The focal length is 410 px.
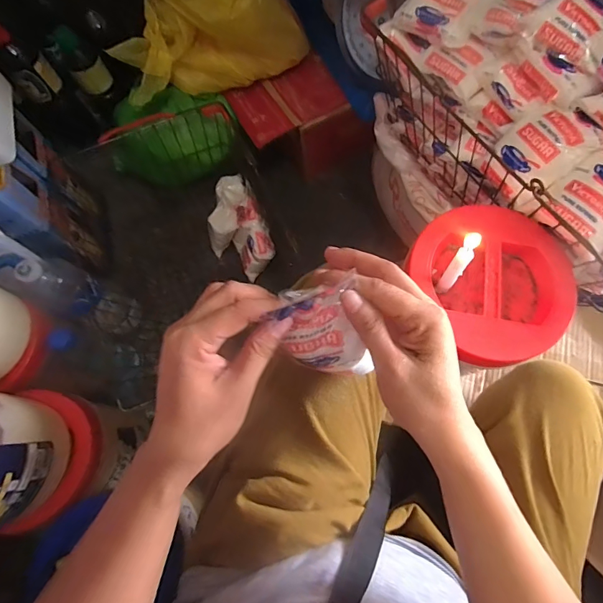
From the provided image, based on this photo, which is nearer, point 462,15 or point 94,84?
point 462,15

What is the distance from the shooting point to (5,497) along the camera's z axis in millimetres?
454

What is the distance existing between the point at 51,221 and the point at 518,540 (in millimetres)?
769

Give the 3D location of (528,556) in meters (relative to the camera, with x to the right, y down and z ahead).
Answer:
(0.137, 0.152, 0.244)

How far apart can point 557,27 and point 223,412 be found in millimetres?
470

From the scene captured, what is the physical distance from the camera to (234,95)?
80.8 centimetres

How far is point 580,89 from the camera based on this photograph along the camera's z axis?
377mm

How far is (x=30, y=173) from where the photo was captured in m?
0.67

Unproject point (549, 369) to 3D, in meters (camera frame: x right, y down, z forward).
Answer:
(0.299, 0.081, 0.470)

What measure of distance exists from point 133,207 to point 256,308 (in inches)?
30.63

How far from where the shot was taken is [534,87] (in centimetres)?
40.8

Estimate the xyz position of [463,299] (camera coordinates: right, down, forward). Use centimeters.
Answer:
(16.5, -0.3, 40.1)

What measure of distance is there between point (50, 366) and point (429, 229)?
574 mm

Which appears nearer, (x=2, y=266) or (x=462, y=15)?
(x=462, y=15)

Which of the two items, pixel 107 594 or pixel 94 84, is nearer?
pixel 107 594

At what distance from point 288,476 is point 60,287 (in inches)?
18.94

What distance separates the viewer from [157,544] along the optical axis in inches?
10.86

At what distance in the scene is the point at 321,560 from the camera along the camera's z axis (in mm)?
343

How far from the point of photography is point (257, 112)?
30.91 inches

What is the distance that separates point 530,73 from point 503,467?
420 millimetres

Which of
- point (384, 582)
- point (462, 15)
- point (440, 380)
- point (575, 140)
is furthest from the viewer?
point (462, 15)

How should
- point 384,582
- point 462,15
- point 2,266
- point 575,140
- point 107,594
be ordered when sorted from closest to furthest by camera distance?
point 107,594 < point 384,582 < point 575,140 < point 462,15 < point 2,266

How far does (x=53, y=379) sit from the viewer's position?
660mm
